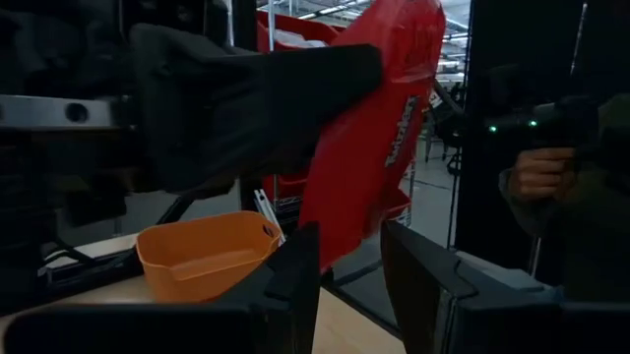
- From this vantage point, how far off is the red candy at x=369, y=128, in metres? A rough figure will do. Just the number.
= 0.10
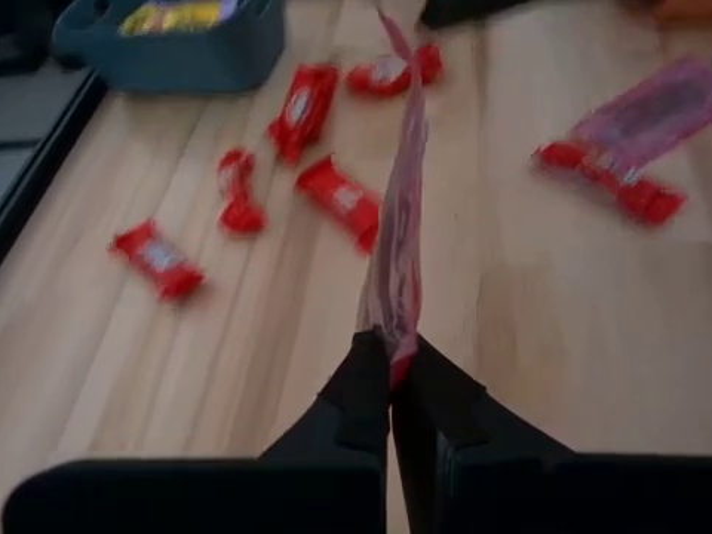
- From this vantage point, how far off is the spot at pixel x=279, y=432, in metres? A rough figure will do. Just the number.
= 0.27
